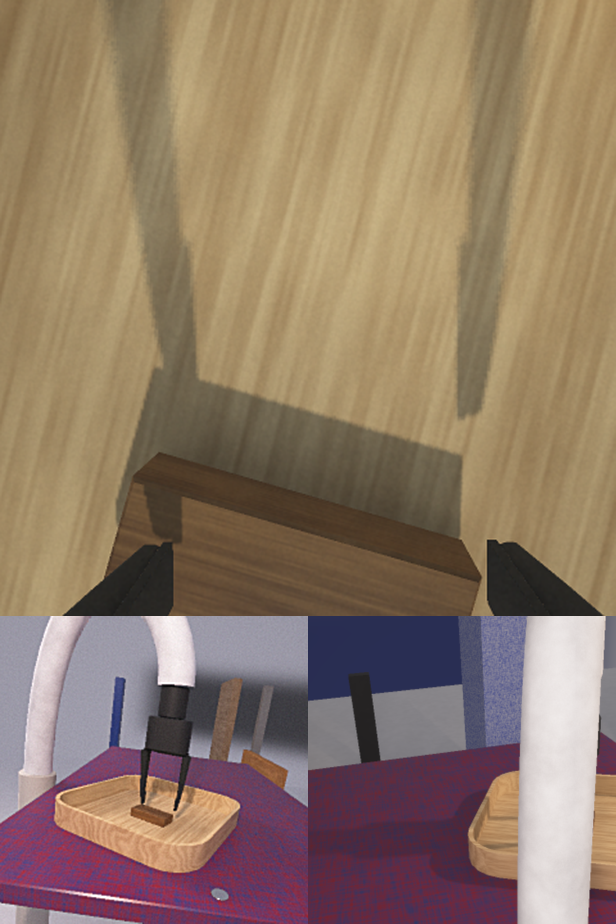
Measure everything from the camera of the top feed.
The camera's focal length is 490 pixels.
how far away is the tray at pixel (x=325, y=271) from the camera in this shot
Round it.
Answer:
Seen from the camera, the tray at pixel (x=325, y=271) lies at a depth of 12 cm.
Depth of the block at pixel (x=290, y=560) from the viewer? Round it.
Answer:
The distance between the lens and the block at pixel (x=290, y=560) is 10 cm.
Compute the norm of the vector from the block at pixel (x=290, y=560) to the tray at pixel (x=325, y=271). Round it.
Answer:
As the crow flies, the block at pixel (x=290, y=560) to the tray at pixel (x=325, y=271) is 6 cm.
